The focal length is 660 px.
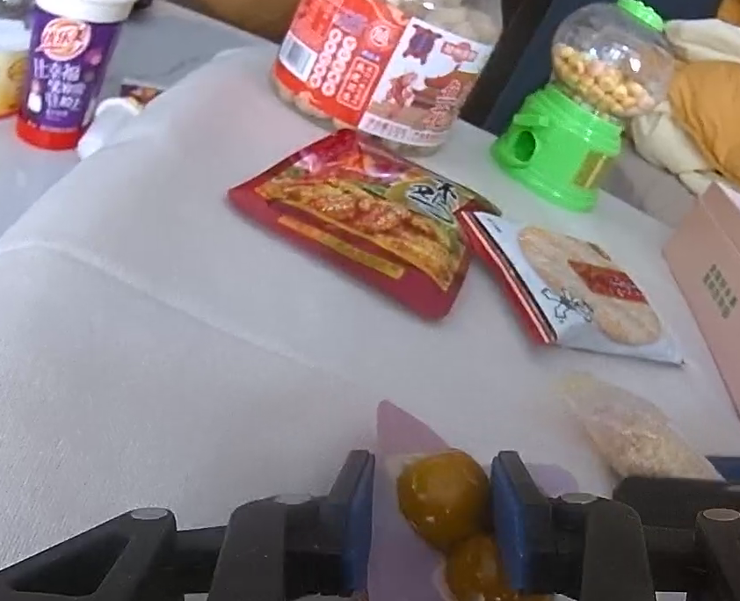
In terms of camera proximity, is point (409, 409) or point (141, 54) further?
point (141, 54)

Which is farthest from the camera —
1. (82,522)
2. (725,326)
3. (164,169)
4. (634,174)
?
(634,174)

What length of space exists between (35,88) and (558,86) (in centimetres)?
37.7

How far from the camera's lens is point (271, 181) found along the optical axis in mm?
272

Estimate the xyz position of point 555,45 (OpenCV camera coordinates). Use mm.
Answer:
(121, -171, 404)

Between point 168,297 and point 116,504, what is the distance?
0.247ft

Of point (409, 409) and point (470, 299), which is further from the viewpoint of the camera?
point (470, 299)

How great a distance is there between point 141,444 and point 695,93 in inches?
46.95

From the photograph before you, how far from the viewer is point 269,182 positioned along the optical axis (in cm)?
27.2

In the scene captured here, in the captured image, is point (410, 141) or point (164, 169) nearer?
point (164, 169)

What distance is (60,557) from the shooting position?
3.00 inches

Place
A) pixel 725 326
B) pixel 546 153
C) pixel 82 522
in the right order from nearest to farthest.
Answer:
pixel 82 522 < pixel 725 326 < pixel 546 153

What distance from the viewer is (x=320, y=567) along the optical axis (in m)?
0.09

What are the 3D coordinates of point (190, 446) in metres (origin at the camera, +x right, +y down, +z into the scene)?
(-0.045, 0.036, 0.155)

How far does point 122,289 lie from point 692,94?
1.16 m

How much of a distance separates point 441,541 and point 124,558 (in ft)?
0.23

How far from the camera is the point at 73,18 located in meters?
0.40

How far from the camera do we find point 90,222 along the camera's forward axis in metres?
0.20

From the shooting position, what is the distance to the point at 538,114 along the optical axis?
1.344 feet

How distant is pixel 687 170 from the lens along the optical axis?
43.01 inches

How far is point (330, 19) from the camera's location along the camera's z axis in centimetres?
33.5

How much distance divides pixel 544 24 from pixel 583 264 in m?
1.47

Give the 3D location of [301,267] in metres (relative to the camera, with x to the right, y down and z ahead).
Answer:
(-0.025, -0.012, 0.237)
